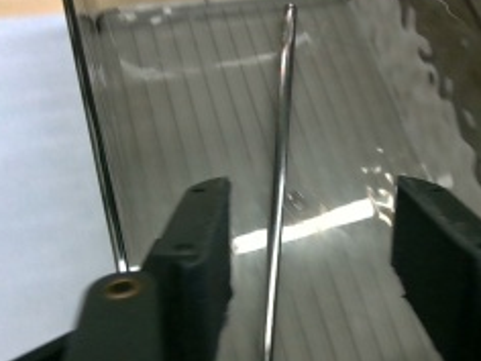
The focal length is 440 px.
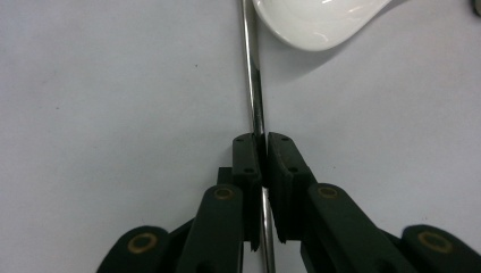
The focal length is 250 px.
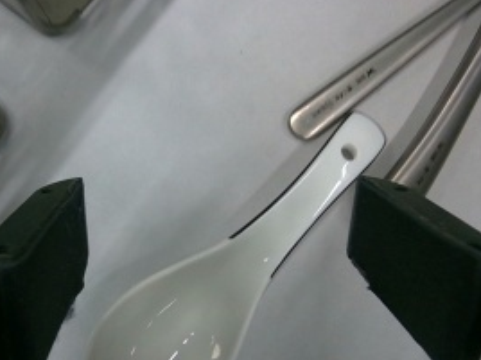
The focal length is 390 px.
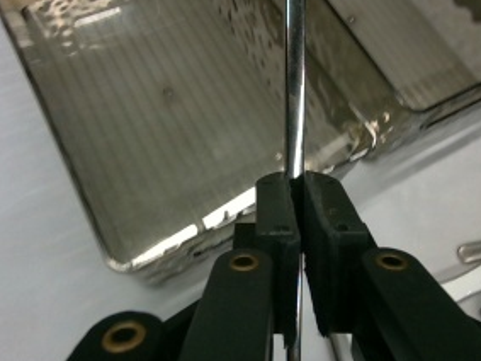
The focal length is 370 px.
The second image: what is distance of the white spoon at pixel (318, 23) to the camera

9.6 centimetres

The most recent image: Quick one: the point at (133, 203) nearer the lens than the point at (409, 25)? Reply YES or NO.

YES

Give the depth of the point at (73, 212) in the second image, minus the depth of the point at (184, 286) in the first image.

3.2 centimetres

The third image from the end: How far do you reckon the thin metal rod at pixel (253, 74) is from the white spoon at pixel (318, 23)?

3.2 centimetres

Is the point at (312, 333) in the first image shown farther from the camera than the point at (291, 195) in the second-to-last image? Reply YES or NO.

YES

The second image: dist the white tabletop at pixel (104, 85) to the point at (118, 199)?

4.8 centimetres

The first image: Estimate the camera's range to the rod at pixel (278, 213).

21.0 centimetres

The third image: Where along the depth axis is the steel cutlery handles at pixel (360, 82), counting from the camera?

15.6 centimetres

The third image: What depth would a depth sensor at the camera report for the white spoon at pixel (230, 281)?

13.9 centimetres

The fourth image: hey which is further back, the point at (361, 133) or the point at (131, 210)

the point at (131, 210)

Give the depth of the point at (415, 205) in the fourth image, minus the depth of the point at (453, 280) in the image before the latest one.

20.0 centimetres

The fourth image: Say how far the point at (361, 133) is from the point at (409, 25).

20.0 centimetres

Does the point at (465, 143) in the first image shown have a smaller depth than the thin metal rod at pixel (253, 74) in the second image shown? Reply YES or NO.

NO

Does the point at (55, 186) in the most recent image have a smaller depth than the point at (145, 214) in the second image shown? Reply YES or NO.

NO

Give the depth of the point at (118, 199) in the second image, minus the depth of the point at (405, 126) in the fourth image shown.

-12.5 centimetres

